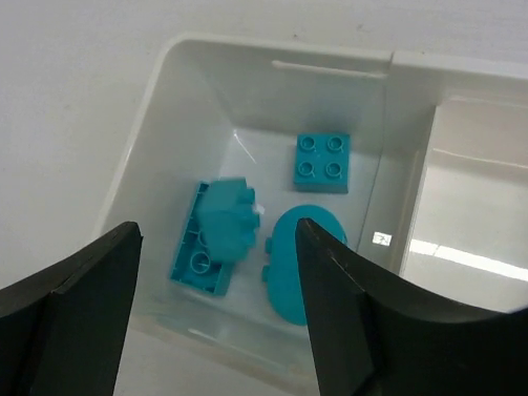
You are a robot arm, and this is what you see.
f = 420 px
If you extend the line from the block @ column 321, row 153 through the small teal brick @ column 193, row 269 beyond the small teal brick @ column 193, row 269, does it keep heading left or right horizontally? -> left
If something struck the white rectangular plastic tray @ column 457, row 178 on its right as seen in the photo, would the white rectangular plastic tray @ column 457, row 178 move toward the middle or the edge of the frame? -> the middle
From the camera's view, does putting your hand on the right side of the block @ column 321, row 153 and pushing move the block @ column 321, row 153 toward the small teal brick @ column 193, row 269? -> yes
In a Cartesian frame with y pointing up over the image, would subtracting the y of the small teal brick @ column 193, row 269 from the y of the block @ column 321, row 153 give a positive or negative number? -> positive
